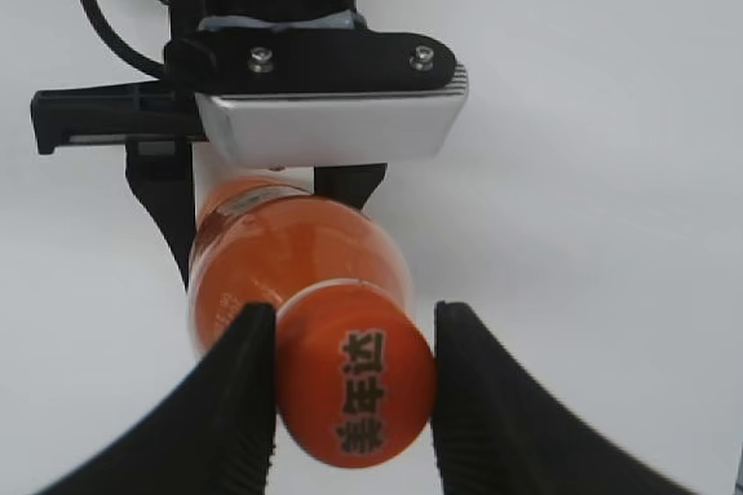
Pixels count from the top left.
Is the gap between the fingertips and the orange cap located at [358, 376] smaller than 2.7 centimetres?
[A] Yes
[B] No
A
